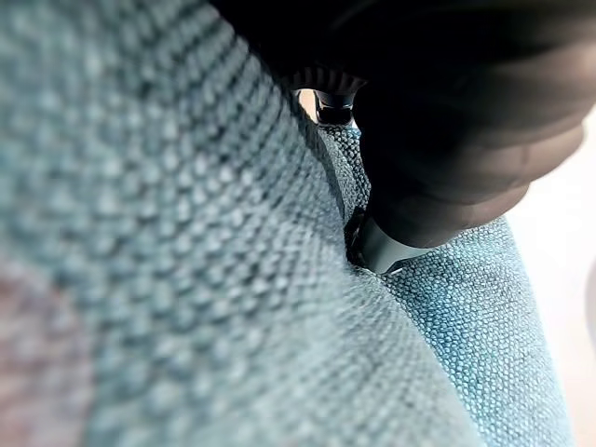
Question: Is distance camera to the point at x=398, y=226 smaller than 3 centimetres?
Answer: No

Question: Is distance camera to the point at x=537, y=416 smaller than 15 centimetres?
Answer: Yes

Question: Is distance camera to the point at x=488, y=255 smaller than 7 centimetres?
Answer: No

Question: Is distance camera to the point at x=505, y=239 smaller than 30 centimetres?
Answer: Yes

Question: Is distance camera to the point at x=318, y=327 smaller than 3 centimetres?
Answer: No

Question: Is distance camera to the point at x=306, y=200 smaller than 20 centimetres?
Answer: Yes

